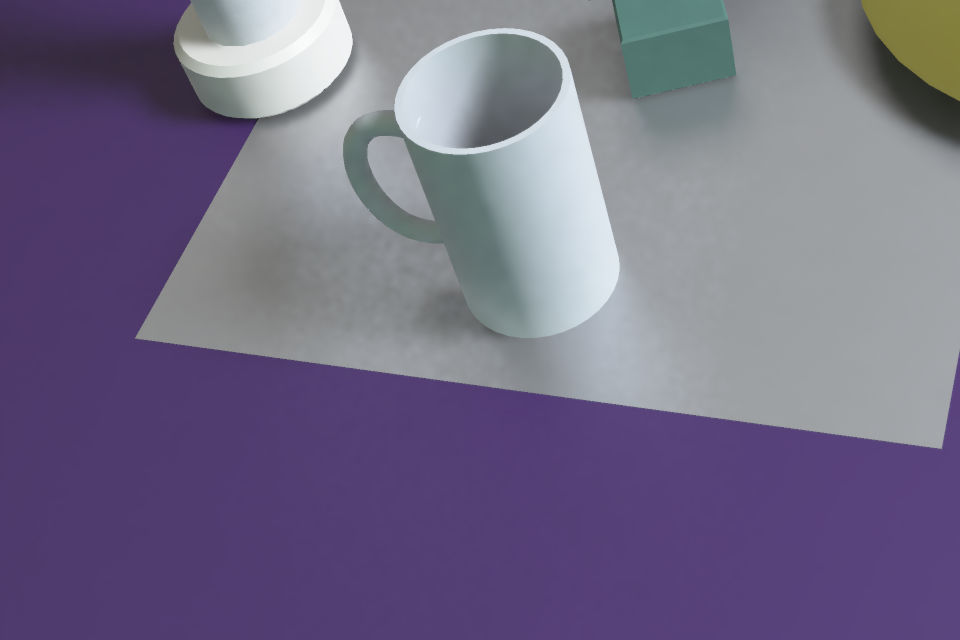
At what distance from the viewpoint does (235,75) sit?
0.72 metres

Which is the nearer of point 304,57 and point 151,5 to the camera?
point 304,57

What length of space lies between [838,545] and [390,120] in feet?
0.75

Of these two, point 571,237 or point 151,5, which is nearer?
point 571,237

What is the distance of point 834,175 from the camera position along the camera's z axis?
63.3cm

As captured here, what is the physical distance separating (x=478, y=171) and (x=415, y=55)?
223 mm

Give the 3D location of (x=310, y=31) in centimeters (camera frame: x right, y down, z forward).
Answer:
(-8.2, -13.9, 72.4)

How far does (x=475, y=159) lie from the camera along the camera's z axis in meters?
0.54

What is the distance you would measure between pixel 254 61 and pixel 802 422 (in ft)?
1.05

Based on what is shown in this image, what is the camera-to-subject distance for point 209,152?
740 mm

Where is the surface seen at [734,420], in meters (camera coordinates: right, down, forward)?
(0.096, 0.038, 0.568)

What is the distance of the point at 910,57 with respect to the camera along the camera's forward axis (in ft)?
2.10

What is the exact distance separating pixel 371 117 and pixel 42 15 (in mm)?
349

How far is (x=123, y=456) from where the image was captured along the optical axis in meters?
0.63

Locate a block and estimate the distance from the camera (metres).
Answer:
(673, 43), 0.667 metres

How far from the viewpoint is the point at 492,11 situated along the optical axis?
756mm

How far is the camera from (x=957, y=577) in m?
0.51

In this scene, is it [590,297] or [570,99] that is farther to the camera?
[590,297]
